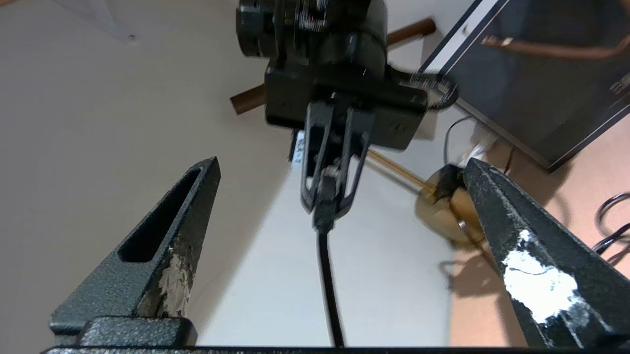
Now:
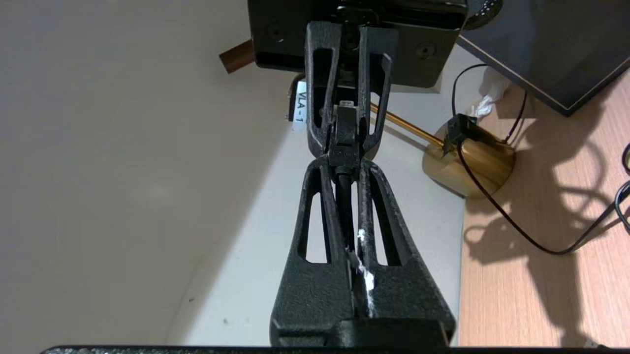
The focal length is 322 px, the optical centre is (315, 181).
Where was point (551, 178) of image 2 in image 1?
hidden
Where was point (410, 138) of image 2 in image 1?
[403, 183]
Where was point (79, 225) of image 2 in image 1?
[86, 253]
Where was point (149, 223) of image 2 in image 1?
hidden
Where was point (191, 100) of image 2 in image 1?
[201, 138]
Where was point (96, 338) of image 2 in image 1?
out of view
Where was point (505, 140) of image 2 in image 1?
hidden
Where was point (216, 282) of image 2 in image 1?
[212, 316]
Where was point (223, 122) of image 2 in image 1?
[229, 159]
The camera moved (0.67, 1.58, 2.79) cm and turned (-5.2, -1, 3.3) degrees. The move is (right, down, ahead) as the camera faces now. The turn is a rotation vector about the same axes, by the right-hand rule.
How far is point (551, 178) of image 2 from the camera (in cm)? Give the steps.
Same point in image 1: hidden, so can't triangulate
Estimated depth ≈ 45.8 cm
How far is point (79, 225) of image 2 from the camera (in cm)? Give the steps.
Same point in image 1: (86, 253)
Lens distortion: small
Without the rotation = (86, 253) rotated by (5.2, 1, -3.3) degrees = (102, 235)
Shift in x = 102 - 79 = 23 px
Pixels from centre = 102 - 315 = -213 px
Depth = (focal length × move right - pixels from centre × move ahead) / shift = (322 × 0.67 - (-213) × 2.79) / 23 = (215.74 - (-594.27)) / 23 = 810.01 / 23 = 35.2 cm
